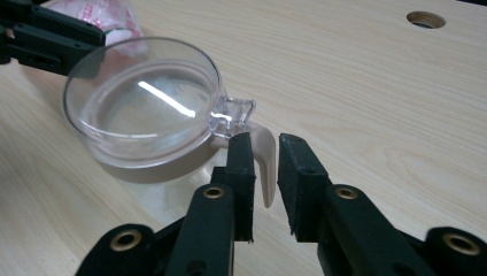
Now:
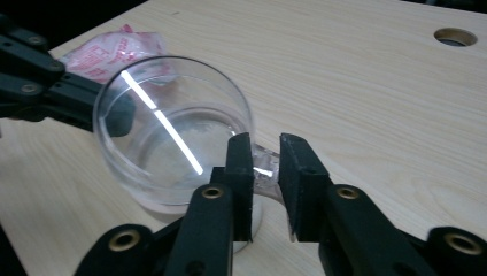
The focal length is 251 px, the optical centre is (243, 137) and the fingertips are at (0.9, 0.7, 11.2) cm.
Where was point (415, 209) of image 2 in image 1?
[387, 177]
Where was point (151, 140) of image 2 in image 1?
[114, 98]
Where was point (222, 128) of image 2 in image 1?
[193, 89]
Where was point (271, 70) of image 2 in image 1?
[248, 46]
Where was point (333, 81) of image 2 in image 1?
[310, 56]
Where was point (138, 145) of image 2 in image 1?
[97, 100]
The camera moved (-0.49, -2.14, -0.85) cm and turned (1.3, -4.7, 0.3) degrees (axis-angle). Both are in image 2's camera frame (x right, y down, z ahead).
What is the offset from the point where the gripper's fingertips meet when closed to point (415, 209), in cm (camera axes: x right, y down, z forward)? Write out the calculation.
Match in image 1: (387, 177)
Lens distortion: small
With the camera's turn undone = (387, 177) rotated by (-1.3, 4.7, -0.3) degrees = (417, 184)
Parallax in y = 184 - 209 = -25 px
Pixels from centre = 184 - 137 = 47 px
Depth = (focal length * move down - pixels from centre * move ahead) / parallax = (251 * (-2.14) - 47 * (-0.85)) / (-25) = (-537.14 - (-39.95)) / (-25) = -497.19 / (-25) = 19.9 cm
Right of the camera: about 13.8 cm
Down from the camera: about 5.8 cm
Offset = (right, down, depth) - fingertips = (13.8, 5.8, 19.9) - (0.9, 0.7, 11.2) = (12.9, 5.1, 8.7) cm
Would closing now pinch that exact spot? no
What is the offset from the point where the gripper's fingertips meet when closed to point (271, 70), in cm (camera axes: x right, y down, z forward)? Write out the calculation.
Match in image 1: (248, 46)
Lens distortion: small
With the camera's turn undone = (248, 46) rotated by (-1.3, 4.7, -0.3) degrees = (268, 52)
Parallax in y = 52 - 70 = -18 px
Pixels from centre = 52 - 137 = -85 px
Depth = (focal length * move down - pixels from centre * move ahead) / parallax = (251 * (-2.14) - (-85) * (-0.85)) / (-18) = (-537.14 - 72.25) / (-18) = -609.39 / (-18) = 33.9 cm
Right of the camera: about 3.9 cm
Down from the camera: about -9.1 cm
Offset = (right, down, depth) - fingertips = (3.9, -9.1, 33.9) - (0.9, 0.7, 11.2) = (3.0, -9.8, 22.7) cm
Would closing now pinch that exact spot? no
